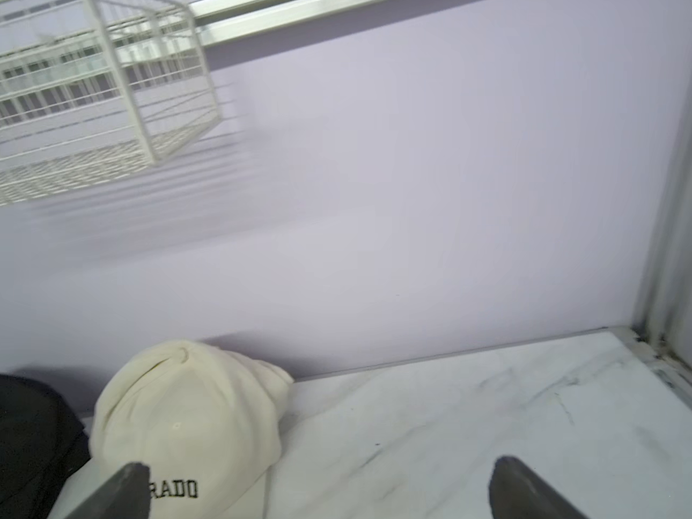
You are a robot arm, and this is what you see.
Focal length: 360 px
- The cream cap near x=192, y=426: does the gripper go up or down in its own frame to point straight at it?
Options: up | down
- down
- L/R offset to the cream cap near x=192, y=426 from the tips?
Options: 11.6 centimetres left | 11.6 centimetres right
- 11.6 centimetres left
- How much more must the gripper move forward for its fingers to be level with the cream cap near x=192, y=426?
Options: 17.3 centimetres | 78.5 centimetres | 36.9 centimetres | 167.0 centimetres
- 17.3 centimetres
